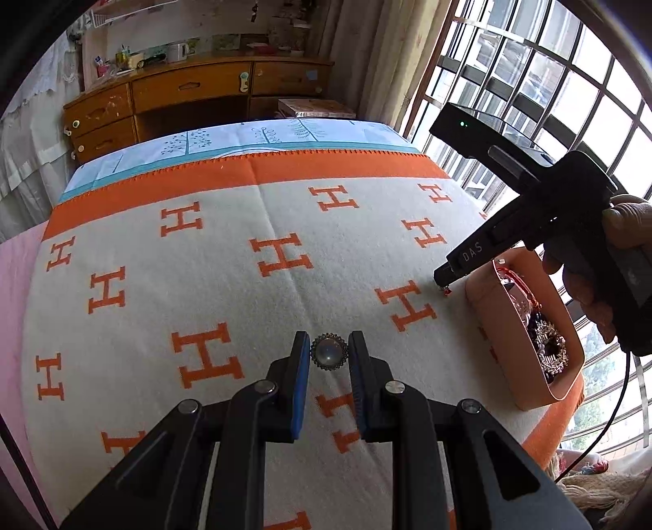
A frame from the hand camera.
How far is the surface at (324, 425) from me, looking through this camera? 150 mm.
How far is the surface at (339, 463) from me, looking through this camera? 135 mm.
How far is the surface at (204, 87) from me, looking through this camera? 688 mm.
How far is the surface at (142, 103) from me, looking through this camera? 605 mm.
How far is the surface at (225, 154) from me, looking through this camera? 309 mm.
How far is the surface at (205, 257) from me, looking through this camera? 207 mm.
